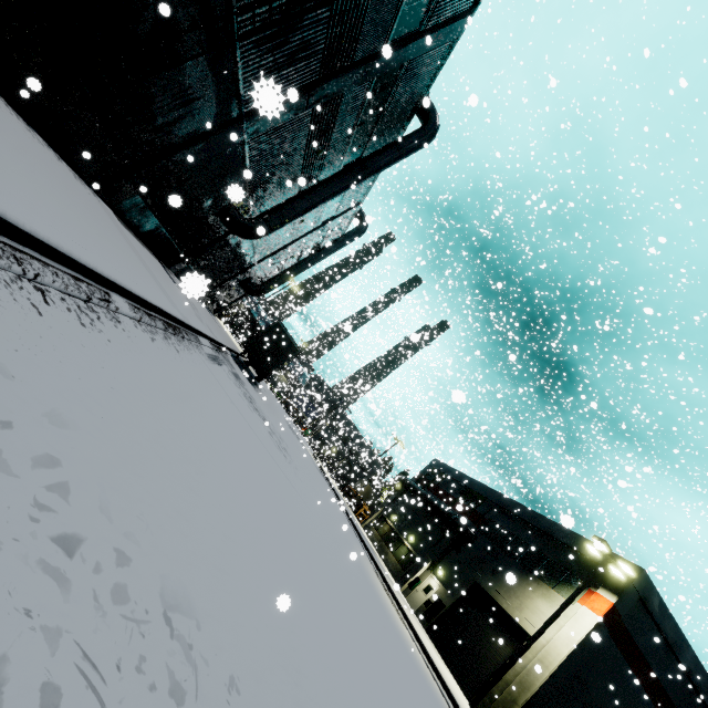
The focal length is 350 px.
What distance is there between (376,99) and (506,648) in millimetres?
28363

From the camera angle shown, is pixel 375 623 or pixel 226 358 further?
pixel 226 358

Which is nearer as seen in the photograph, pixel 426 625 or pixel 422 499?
pixel 426 625

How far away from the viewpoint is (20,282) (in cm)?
321

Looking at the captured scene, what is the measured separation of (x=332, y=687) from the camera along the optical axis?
386cm

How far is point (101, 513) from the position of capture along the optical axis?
2.25 metres

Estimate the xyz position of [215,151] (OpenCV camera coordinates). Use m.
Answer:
(-4.57, -6.68, 11.66)

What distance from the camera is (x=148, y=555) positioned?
7.87 ft

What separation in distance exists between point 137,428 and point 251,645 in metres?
2.18

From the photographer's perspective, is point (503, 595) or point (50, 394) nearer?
point (50, 394)

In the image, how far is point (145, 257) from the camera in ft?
37.7

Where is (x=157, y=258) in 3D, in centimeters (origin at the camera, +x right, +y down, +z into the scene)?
(-873, -425, 1573)

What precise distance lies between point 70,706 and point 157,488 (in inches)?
71.8

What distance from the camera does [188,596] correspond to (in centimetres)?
254

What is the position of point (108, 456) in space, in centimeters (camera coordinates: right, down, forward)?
(-189, 79, 274)

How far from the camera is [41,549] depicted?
1.71 m

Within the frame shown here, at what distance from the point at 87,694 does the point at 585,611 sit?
944 inches

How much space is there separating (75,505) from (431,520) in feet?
111

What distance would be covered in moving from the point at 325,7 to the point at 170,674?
13.2m

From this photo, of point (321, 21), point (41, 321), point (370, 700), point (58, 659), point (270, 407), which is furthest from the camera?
point (270, 407)

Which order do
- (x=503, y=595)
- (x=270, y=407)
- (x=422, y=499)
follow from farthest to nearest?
(x=422, y=499) → (x=270, y=407) → (x=503, y=595)

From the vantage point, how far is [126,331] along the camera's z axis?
531 cm

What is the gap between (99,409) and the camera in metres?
3.02
